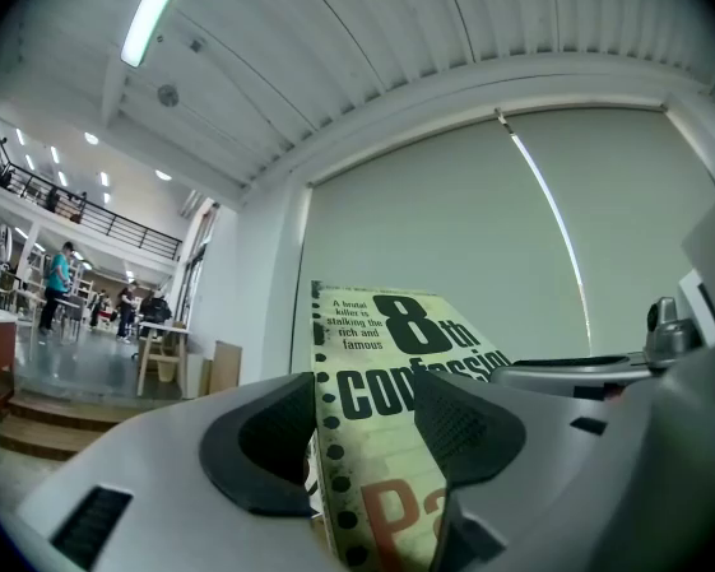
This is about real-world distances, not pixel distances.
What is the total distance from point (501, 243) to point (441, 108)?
1091 millimetres

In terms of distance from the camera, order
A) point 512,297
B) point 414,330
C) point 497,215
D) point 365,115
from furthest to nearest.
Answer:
point 365,115, point 497,215, point 512,297, point 414,330

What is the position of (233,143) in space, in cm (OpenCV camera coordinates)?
(-132.3, -149.5, 154.8)

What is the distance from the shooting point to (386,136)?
1.280 m

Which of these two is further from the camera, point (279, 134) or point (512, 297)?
point (279, 134)

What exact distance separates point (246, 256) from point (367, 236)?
1298mm

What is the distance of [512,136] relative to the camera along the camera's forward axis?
2.702ft

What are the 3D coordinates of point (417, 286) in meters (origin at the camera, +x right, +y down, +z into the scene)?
(0.321, 0.002, 1.009)

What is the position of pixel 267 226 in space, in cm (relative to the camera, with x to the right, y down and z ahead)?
(-86.6, -56.6, 170.2)

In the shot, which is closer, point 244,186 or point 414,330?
point 414,330

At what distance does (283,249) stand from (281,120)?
1230 millimetres

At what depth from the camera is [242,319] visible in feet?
5.056

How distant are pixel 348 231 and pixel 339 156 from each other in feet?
2.524

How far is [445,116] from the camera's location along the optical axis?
1.026 m

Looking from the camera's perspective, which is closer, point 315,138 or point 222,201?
point 315,138

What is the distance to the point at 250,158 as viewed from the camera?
1788mm

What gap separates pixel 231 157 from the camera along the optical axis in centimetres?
172.7

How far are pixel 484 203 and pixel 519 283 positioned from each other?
47.1 cm

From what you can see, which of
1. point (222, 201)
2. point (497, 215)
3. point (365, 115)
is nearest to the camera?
point (497, 215)

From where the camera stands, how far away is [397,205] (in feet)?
3.941

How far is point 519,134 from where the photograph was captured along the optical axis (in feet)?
2.618

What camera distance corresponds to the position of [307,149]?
5.108 ft

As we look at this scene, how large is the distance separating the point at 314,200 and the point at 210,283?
74.03 inches
